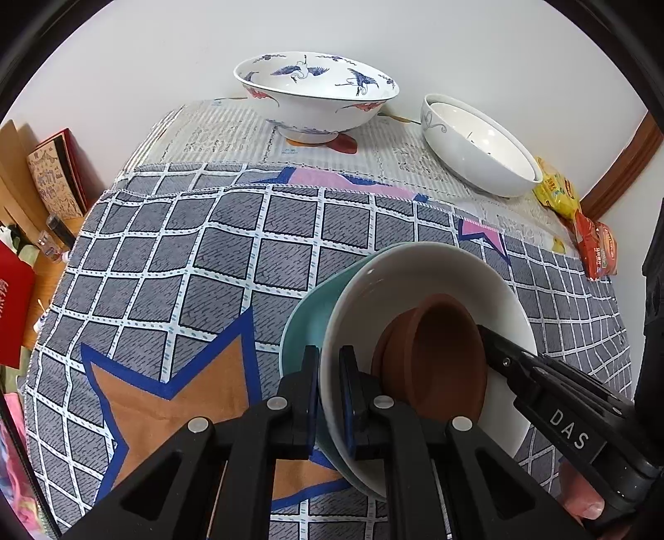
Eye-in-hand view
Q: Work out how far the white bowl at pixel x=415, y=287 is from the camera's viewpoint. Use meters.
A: 0.133
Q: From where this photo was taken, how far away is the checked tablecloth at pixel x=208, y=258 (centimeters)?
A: 15.5
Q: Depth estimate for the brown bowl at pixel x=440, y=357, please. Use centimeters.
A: 12.3
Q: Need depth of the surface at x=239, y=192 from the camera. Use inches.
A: 7.3
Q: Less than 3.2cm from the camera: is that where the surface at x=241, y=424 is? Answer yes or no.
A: no
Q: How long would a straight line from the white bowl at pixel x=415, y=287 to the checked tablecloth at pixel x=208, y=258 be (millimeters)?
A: 130
